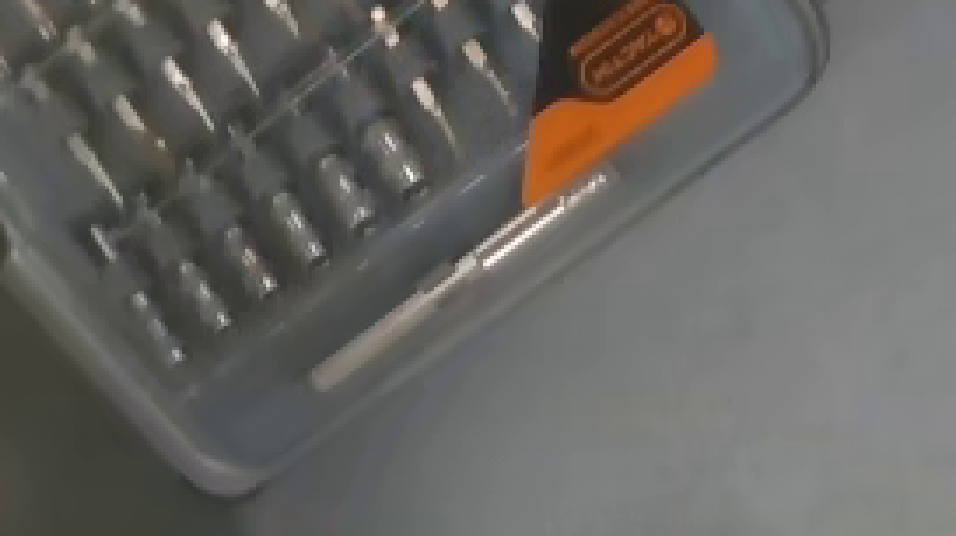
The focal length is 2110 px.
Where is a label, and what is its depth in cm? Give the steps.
Position in the image: (632, 54)
Opposite edges: (543, 18), (629, 134)
Size in pixels = sqrt((629 - 543)^2 + (134 - 18)^2) = 144 px
True size ≈ 2.1 cm
Distance = focal length * true size / size in pixels = 2110 * 2.1 / 144 = 30.8 cm
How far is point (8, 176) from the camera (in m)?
0.339
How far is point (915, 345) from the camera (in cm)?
36.9
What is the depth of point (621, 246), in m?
0.360
